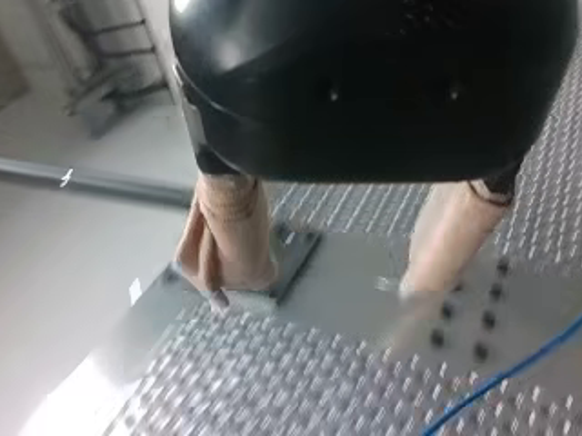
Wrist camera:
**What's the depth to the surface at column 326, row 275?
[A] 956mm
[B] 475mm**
[B] 475mm

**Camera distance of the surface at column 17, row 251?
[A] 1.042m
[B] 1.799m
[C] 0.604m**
[B] 1.799m

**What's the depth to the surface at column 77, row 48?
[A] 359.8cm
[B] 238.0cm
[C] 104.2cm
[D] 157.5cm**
[B] 238.0cm

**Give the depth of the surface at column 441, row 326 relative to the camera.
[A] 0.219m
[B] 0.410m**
[B] 0.410m

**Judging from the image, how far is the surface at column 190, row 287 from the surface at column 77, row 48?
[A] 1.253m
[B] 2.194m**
[B] 2.194m

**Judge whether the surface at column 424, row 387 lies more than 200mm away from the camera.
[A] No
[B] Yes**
[B] Yes

